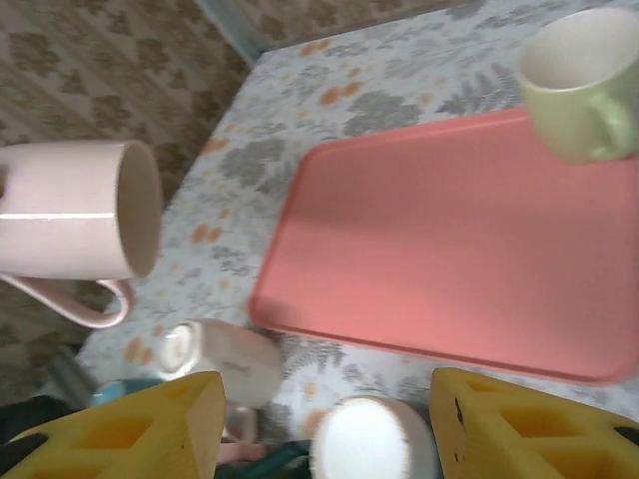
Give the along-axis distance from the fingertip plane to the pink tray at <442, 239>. About 279 mm.
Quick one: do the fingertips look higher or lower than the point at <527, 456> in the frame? Higher.
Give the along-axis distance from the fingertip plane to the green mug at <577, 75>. About 283 mm.
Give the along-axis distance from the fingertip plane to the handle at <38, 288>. About 122 mm.
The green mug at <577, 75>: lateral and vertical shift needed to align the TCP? 217 mm right, 60 mm up.
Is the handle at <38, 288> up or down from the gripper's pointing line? Down.
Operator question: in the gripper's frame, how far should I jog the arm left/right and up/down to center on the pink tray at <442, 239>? 120 mm right, 92 mm down.
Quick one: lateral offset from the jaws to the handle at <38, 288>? 165 mm left.
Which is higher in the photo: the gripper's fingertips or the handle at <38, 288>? The handle at <38, 288>.
